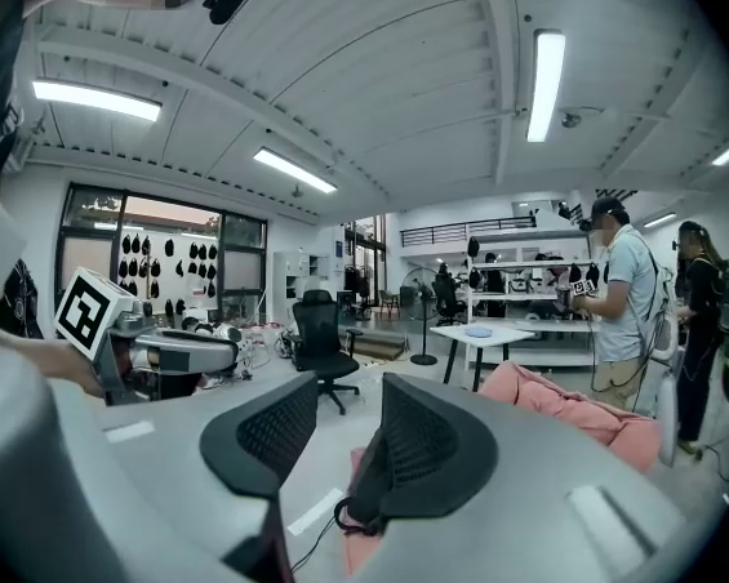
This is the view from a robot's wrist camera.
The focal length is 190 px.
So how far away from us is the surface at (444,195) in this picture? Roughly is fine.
311 cm.
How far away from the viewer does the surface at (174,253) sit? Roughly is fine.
225 cm.
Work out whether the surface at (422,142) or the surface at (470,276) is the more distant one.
The surface at (470,276).
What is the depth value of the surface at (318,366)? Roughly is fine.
170 cm.
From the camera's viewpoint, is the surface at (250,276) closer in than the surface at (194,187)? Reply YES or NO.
NO.
